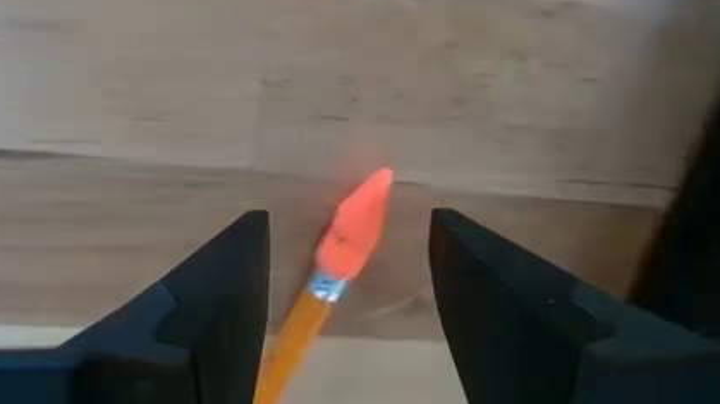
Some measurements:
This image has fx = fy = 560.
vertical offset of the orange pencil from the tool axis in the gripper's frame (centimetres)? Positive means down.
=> 0.7
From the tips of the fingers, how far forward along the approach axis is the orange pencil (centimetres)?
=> 1.1
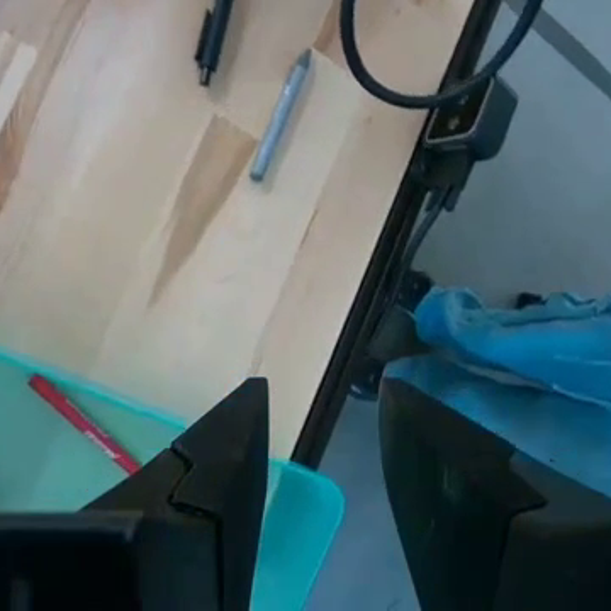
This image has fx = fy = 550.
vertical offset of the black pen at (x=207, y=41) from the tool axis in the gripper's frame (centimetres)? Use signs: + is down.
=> -9.3
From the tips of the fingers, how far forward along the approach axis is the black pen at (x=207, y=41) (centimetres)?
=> 24.5
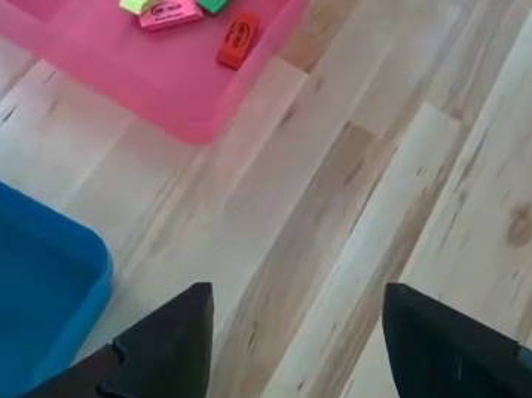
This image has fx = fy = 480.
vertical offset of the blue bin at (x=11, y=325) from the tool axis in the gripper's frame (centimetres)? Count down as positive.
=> 10.8
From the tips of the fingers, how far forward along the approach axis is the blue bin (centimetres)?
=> 16.5
